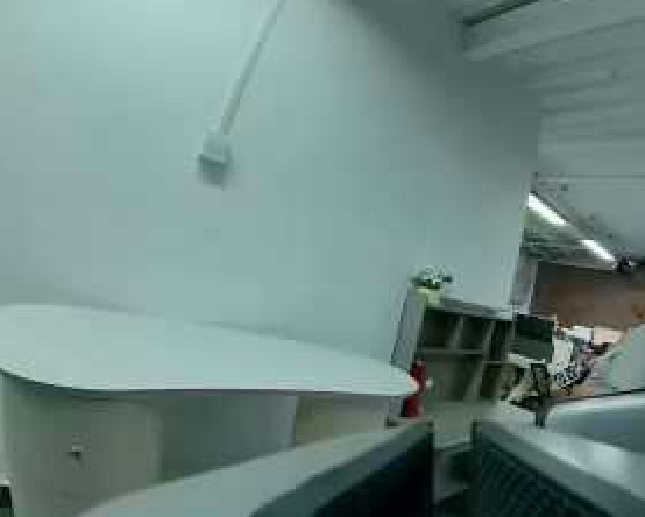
(1) Please tell me the depth of the table at pixel [178, 348] as seen from the camera. Use m.
Solution: Around 0.90 m
(2) Given the spot at pixel [213, 129] and the spot at pixel [308, 192], return the one farther from the camera.
Solution: The spot at pixel [308, 192]
(3) Guess how far the spot at pixel [387, 310] is from the lens. Use m.
Solution: Around 1.73 m
(4) please estimate depth for the spot at pixel [273, 91]
Use m.
Solution: Around 1.36 m
